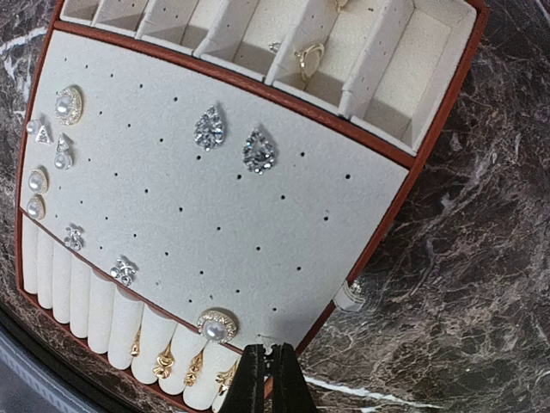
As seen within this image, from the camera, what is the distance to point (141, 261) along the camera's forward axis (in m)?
0.10

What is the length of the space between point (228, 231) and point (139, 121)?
47 mm

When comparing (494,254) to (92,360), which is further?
(92,360)

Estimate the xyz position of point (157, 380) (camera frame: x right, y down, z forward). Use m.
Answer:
(-0.058, 0.091, 0.130)

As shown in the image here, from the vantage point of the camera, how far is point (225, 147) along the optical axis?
0.285 ft

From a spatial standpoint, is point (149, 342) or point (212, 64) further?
point (149, 342)

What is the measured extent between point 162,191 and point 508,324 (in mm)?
171

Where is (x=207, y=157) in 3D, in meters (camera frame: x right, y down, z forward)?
(-0.018, -0.015, 0.089)

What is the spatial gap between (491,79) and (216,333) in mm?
144

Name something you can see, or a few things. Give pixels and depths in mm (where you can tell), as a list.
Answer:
- pearl stud (216,326): 102 mm
- beige tray (413,161): 78 mm
- ring (309,57)

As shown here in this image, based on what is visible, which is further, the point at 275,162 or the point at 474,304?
the point at 474,304

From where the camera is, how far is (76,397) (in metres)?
0.19

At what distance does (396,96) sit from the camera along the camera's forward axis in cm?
9.0

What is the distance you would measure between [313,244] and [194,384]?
9.2 cm

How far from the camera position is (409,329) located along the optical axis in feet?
0.38

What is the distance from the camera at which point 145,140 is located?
90 mm

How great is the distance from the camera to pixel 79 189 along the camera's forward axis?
10.1cm

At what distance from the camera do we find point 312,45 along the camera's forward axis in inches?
3.27
